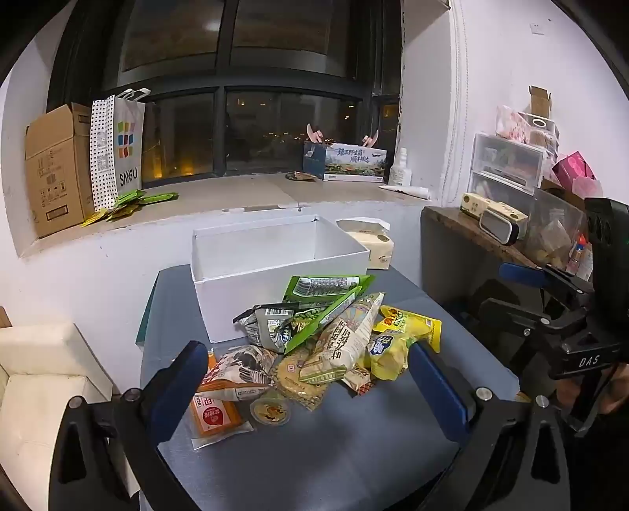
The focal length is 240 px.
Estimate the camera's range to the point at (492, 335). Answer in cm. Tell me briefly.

About 103.5 cm.

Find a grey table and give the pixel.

(334, 444)

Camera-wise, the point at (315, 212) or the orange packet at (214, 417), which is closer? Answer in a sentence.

That would be the orange packet at (214, 417).

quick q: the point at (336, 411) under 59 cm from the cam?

yes

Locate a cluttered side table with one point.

(472, 228)

